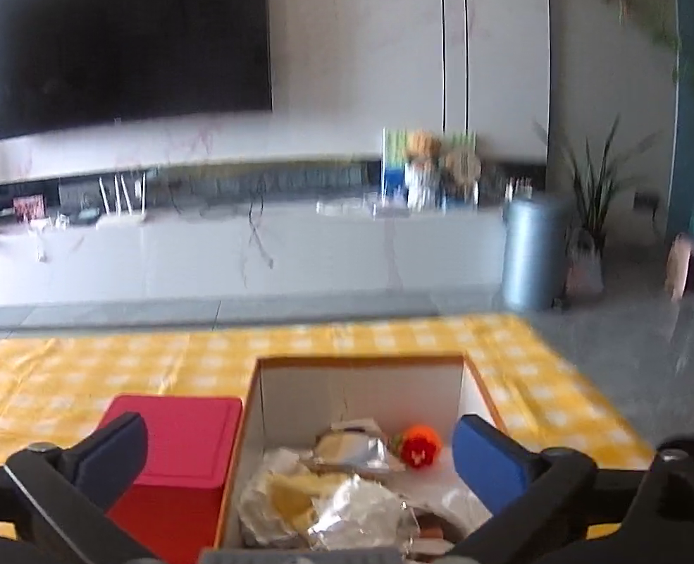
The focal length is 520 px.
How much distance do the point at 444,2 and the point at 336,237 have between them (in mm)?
1048

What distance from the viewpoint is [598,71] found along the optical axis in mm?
2030

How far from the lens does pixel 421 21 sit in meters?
1.897

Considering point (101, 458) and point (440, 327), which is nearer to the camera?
point (101, 458)

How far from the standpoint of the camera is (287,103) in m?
1.963

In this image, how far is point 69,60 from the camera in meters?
1.701

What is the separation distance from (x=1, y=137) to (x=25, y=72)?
28.8 centimetres

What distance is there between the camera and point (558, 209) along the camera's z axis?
5.694 ft

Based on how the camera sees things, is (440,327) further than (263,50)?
No

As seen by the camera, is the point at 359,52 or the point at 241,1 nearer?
the point at 241,1

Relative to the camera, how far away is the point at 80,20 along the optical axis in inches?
65.06

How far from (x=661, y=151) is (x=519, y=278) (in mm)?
1142

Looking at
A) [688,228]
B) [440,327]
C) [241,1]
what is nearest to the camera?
[440,327]

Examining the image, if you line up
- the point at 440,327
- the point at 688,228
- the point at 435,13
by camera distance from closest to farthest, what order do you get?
the point at 440,327, the point at 435,13, the point at 688,228

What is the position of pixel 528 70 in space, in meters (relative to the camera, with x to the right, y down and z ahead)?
(0.770, -0.883, 2.001)

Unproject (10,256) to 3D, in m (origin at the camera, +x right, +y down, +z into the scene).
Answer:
(-1.328, -0.110, 1.790)

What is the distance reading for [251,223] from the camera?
1.862m

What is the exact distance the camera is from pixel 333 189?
2.112m

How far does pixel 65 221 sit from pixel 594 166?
227.4cm

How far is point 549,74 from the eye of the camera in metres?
2.015

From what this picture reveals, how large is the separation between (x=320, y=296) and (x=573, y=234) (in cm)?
102.1

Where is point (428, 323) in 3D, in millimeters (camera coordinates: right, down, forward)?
(127, 64, 814)

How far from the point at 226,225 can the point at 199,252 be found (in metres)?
0.143
